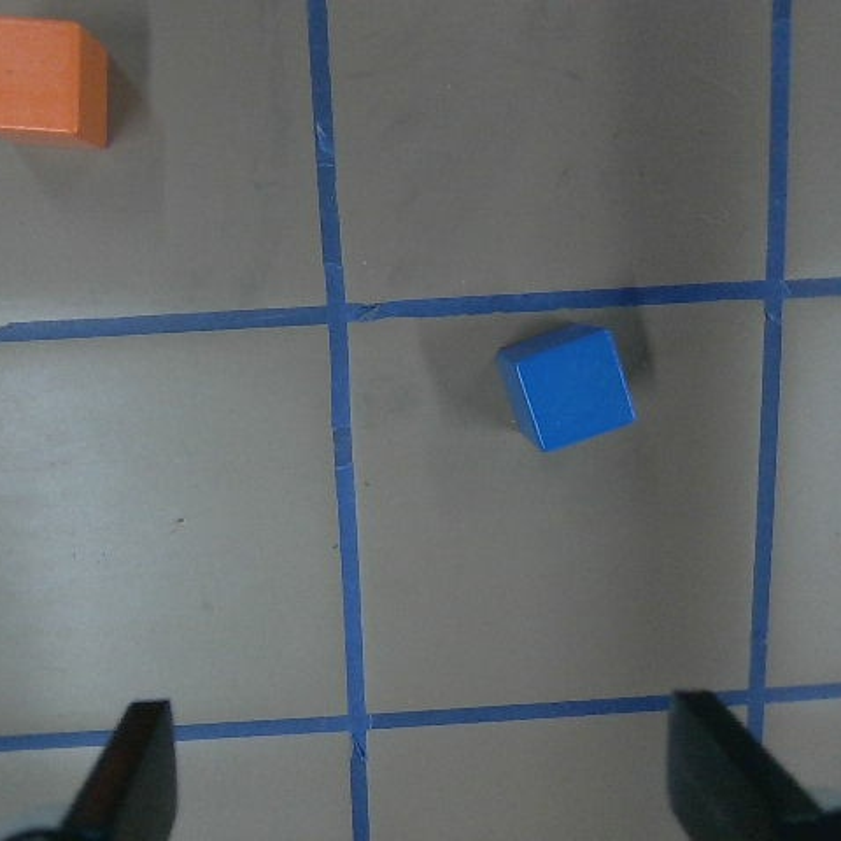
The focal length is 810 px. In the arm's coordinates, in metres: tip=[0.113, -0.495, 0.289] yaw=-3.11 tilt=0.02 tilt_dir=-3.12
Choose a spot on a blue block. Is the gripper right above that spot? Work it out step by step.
Blue block: pixel (565, 377)
Where the gripper would land: (366, 466)
Gap right in the image ~ 0.095 m
Gap up in the image ~ 0.050 m
Image right, in the arm's axes = (cos(yaw), sin(yaw)) = (cos(-3.11), sin(-3.11)) = (-1.000, -0.032)
Image up, in the arm's axes = (-sin(yaw), cos(yaw)) = (0.032, -1.000)
Move = gap right * image right + gap up * image up = 0.095 * (-1.000, -0.032) + 0.050 * (0.032, -1.000) = (-0.093, -0.053) m
Target = tip + move = (0.113, -0.495) + (-0.093, -0.053) = (0.020, -0.548) m
Distance to move = sqrt((-0.093)**2 + (-0.053)**2) = 0.107 m
Lined up (within 0.02 m)? 0.107 >= 0.02, so no
